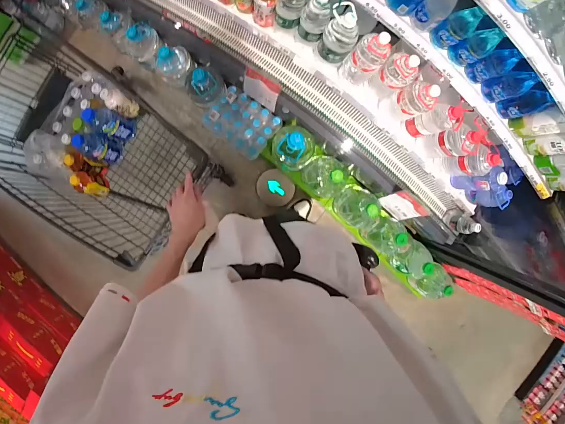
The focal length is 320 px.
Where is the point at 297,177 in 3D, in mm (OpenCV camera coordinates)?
(66, -153, 1415)

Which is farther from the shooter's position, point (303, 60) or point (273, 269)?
point (303, 60)

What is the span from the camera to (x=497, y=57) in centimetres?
56.2

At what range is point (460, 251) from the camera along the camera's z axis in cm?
121.2

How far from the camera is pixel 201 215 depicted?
0.648 metres

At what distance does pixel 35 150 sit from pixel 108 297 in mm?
713

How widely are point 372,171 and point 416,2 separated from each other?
2.381 ft

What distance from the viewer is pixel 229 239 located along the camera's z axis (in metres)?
0.578

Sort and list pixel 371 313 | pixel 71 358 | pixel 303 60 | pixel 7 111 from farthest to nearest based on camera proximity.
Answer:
pixel 303 60 → pixel 7 111 → pixel 371 313 → pixel 71 358

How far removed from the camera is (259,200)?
1.488 meters

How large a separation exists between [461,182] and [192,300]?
1114 mm

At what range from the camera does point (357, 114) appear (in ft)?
3.678

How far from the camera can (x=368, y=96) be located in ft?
3.491

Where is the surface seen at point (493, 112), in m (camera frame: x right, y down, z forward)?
(0.610, -0.273, 0.727)

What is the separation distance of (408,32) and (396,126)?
424 mm

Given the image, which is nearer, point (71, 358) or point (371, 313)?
point (71, 358)

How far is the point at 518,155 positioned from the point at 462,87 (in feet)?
0.931

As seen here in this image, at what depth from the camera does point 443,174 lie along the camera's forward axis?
1108mm

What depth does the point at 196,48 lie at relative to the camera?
120.3 centimetres

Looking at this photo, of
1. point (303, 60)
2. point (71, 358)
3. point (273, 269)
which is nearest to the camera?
point (71, 358)

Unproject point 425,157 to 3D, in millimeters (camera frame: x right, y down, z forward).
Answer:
(538, -197, 1094)

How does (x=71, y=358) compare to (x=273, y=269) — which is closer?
(x=71, y=358)

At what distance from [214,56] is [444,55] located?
90.0cm
